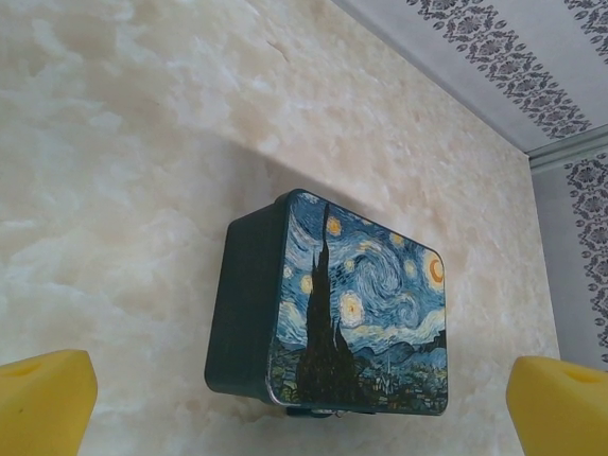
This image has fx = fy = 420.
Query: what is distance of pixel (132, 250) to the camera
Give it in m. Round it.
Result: About 0.26 m.
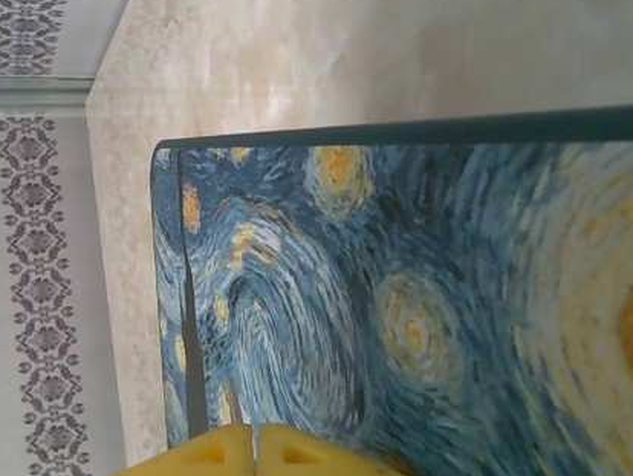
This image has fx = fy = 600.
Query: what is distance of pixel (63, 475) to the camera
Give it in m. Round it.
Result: About 0.69 m.
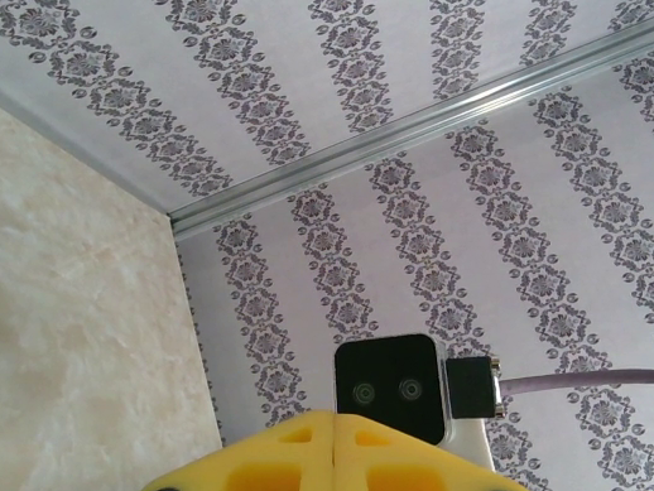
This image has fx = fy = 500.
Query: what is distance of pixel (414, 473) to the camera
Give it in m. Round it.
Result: About 0.07 m.
